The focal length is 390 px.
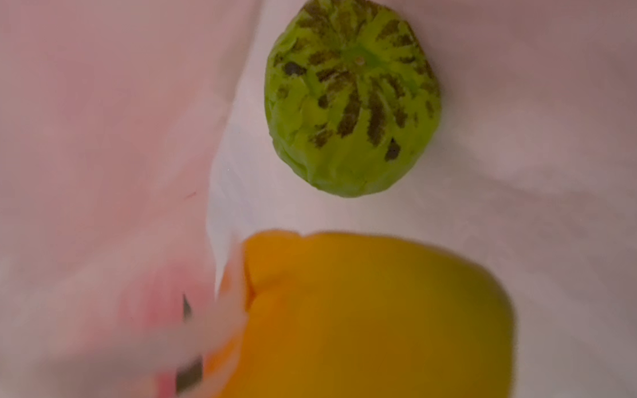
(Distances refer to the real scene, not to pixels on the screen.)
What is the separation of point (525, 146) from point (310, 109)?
7.0 cm

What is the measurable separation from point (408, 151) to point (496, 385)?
2.93 inches

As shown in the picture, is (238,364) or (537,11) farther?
(537,11)

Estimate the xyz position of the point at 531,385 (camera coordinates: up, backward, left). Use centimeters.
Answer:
(-7.1, -16.9, -8.7)

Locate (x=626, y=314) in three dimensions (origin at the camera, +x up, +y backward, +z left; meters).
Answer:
(-0.031, -0.121, -0.090)

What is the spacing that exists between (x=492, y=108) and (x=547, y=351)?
8.9 cm

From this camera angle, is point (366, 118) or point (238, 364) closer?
point (238, 364)

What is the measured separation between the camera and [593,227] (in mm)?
118

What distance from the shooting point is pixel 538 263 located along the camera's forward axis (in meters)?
0.141

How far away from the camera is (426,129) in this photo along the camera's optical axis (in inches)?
5.14

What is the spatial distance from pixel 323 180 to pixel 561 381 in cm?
11.5

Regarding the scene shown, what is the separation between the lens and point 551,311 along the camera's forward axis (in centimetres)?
14.5

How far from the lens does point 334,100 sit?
11.9 cm

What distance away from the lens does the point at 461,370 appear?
6.8 centimetres

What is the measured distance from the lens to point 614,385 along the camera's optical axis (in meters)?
0.134

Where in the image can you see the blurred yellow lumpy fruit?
(358, 364)

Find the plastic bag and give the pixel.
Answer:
[2,79]

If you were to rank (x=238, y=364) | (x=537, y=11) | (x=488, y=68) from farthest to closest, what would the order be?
1. (x=488, y=68)
2. (x=537, y=11)
3. (x=238, y=364)

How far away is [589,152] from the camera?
0.362 feet

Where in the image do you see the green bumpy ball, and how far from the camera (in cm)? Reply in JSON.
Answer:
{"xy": [353, 93], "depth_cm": 11.9}
